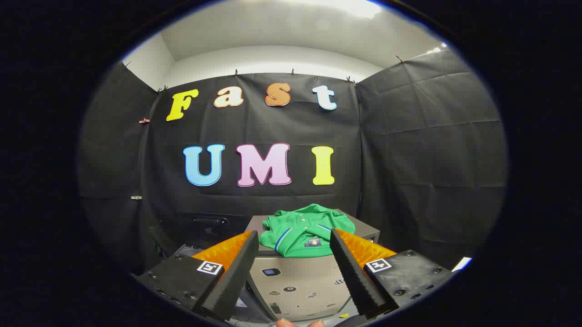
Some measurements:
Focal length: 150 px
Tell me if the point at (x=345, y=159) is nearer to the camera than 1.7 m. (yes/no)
yes
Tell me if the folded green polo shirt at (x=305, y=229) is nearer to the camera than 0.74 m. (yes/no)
yes
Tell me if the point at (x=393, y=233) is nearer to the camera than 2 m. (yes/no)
yes
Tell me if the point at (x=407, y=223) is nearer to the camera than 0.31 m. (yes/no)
no
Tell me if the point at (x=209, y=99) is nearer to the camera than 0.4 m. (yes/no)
no
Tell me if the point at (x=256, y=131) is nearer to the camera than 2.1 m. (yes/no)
yes
